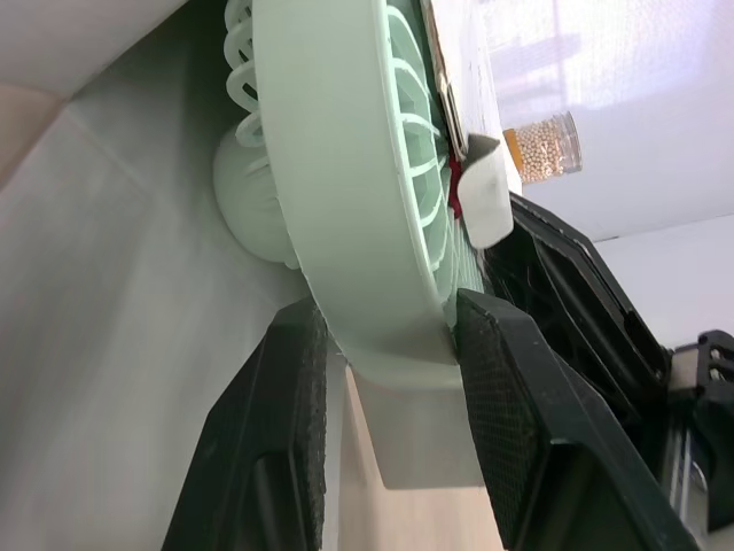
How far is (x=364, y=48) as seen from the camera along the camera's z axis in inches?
2.57

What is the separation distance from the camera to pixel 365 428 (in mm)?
207

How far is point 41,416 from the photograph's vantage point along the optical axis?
7.8 centimetres

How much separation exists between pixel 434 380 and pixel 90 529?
0.234ft

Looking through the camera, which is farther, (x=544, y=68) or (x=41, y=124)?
(x=544, y=68)

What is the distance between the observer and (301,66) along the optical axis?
0.066m

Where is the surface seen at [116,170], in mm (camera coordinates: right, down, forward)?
(-57, -24, 100)

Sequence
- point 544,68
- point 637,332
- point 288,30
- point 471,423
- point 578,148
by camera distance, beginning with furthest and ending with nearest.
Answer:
point 544,68 → point 578,148 → point 637,332 → point 471,423 → point 288,30

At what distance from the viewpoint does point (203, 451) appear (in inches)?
2.37

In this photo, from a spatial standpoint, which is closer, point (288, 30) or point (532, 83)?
point (288, 30)

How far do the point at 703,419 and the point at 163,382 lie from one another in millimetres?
135

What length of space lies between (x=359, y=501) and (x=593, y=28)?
0.770m

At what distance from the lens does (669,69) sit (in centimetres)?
74.7

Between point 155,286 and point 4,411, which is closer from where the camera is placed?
point 4,411

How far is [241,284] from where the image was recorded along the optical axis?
135 mm

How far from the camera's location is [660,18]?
671mm

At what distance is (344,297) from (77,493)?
0.198 ft

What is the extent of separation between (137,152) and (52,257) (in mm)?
35

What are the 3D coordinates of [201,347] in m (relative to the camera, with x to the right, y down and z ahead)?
(-0.043, 0.018, 0.116)

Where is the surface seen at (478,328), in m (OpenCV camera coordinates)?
(0.019, 0.009, 0.079)

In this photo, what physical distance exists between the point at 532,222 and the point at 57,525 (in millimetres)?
118

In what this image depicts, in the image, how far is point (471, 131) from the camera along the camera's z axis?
4.09 inches

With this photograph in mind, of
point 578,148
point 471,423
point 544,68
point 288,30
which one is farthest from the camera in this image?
point 544,68
